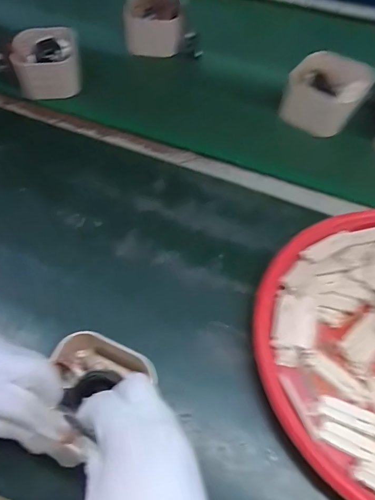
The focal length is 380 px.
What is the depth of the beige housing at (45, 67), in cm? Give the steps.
Opposite edges: (45, 27), (45, 100)
Actual size ≈ 10.9 cm
Apparent size = 100 - 27 = 73 px
Distance from the camera = focal length × actual size / apparent size = 380 × 10.9 / 73 = 56.7 cm
